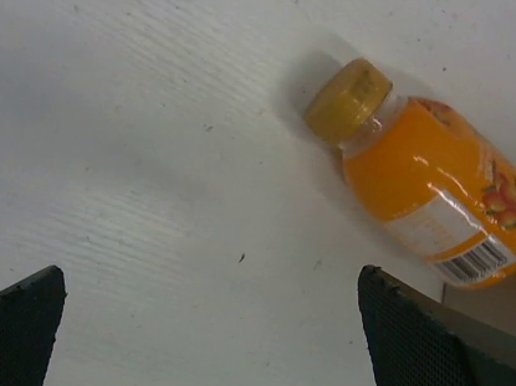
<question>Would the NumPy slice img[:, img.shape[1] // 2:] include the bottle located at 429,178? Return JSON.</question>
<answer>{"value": "yes"}</answer>
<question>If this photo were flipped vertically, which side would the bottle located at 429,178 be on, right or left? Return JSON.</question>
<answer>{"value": "right"}</answer>
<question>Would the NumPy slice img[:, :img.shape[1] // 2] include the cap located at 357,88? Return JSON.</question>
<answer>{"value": "no"}</answer>
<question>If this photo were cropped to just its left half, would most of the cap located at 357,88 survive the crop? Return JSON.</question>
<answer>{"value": "no"}</answer>
